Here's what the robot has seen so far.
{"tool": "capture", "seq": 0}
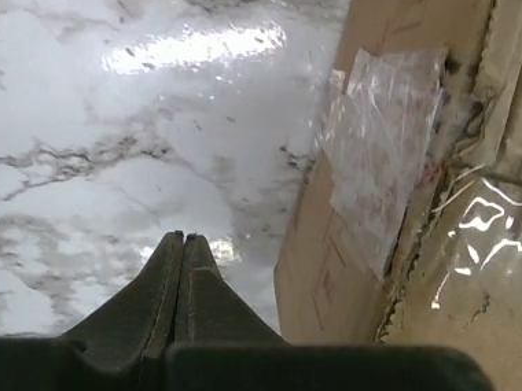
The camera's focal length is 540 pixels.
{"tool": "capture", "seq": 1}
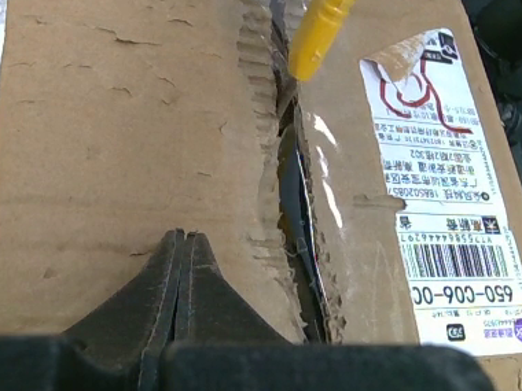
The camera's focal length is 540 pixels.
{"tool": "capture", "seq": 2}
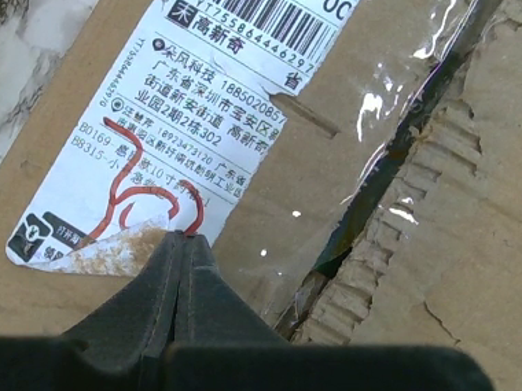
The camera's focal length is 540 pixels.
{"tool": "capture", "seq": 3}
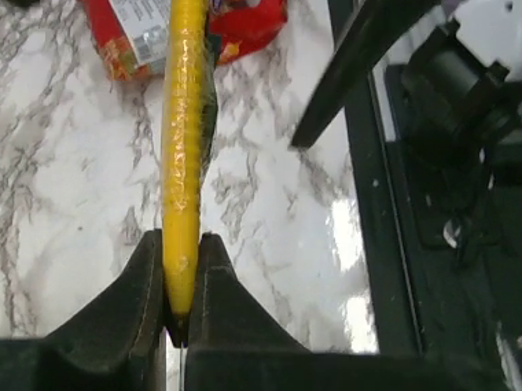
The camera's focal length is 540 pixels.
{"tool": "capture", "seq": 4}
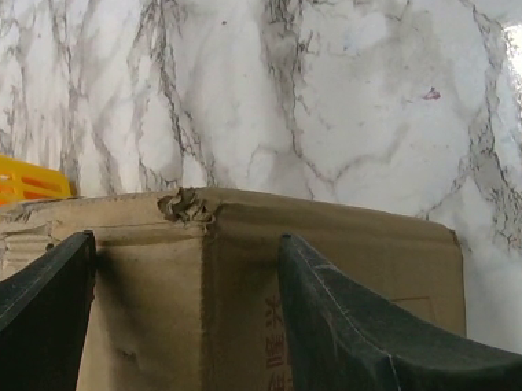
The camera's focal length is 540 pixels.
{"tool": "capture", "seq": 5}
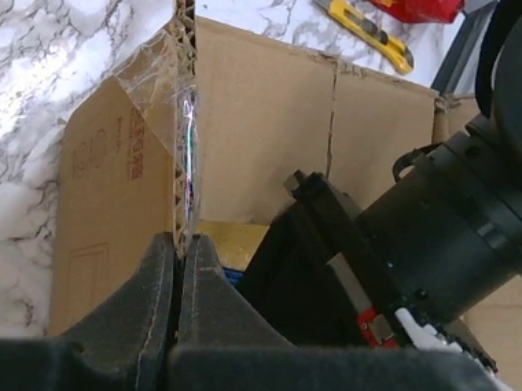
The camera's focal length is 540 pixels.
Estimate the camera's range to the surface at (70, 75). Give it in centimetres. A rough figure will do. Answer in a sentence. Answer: Relative to the camera, the surface at (70, 75) sits at a depth of 39 centimetres.
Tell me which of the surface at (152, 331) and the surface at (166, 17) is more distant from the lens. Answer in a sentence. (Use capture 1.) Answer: Comparing the surface at (152, 331) with the surface at (166, 17), the object at greater depth is the surface at (166, 17).
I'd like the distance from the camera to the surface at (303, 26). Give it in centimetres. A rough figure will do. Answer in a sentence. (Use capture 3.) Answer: The surface at (303, 26) sits 59 centimetres from the camera.
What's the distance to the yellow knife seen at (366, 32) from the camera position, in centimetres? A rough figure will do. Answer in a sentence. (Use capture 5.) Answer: Relative to the camera, the yellow knife seen at (366, 32) sits at a depth of 59 centimetres.
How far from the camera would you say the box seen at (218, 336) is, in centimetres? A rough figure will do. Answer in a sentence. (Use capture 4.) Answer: The estimated depth of the box seen at (218, 336) from the camera is 13 centimetres.
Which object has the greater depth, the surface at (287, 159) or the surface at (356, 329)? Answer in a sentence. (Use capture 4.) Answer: Between the surface at (287, 159) and the surface at (356, 329), the one lying at greater depth is the surface at (287, 159).
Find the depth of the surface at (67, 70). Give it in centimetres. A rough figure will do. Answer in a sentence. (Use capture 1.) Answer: Along the camera's viewing axis, the surface at (67, 70) is 16 centimetres out.
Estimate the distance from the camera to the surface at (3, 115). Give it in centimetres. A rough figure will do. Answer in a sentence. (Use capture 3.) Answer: From where the picture was taken, the surface at (3, 115) is about 53 centimetres away.
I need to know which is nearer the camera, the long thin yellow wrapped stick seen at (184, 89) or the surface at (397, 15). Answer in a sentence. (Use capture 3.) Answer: Between the surface at (397, 15) and the long thin yellow wrapped stick seen at (184, 89), the nearer to the camera turns out to be the surface at (397, 15).
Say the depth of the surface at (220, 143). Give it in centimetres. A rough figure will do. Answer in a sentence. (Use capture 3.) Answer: The distance between the lens and the surface at (220, 143) is 52 centimetres.
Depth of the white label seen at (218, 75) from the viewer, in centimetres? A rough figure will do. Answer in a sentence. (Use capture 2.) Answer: The white label seen at (218, 75) appears at a camera distance of 15 centimetres.
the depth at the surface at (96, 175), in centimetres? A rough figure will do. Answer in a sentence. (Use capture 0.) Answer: From where the picture was taken, the surface at (96, 175) is about 30 centimetres away.
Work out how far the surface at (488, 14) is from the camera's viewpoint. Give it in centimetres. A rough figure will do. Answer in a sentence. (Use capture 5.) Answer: Seen from the camera, the surface at (488, 14) lies at a depth of 76 centimetres.
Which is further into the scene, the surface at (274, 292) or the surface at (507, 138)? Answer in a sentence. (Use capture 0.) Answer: Of the surface at (274, 292) and the surface at (507, 138), the one with the larger depth is the surface at (274, 292).
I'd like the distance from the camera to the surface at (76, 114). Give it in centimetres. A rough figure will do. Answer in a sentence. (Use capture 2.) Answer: Measured from the camera, the surface at (76, 114) is 14 centimetres away.
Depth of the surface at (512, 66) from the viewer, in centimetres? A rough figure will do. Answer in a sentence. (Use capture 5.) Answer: The camera is separated from the surface at (512, 66) by 17 centimetres.
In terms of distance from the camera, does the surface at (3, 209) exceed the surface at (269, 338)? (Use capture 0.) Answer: Yes.
